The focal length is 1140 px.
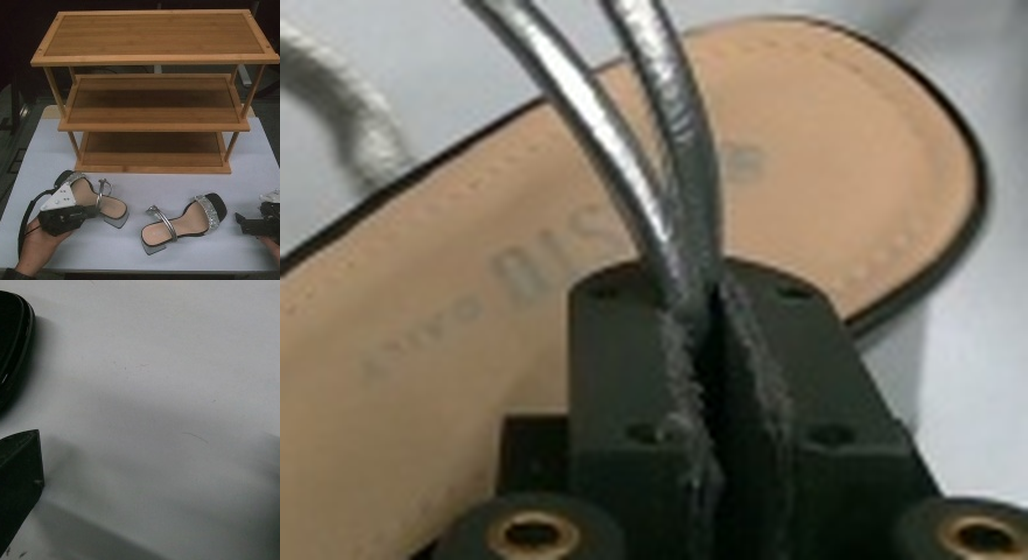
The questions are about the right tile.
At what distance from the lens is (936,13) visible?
24.1 centimetres

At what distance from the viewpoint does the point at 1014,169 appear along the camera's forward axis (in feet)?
0.709

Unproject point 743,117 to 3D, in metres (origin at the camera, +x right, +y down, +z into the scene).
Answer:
(0.012, -0.023, 0.159)

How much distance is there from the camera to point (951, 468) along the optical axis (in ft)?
0.586

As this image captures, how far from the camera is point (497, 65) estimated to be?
22.4cm

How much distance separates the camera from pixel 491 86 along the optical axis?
0.221 m

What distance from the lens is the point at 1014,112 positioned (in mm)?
225

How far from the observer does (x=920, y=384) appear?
0.187 metres

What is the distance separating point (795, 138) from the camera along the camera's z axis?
155mm

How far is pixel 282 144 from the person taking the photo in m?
0.208
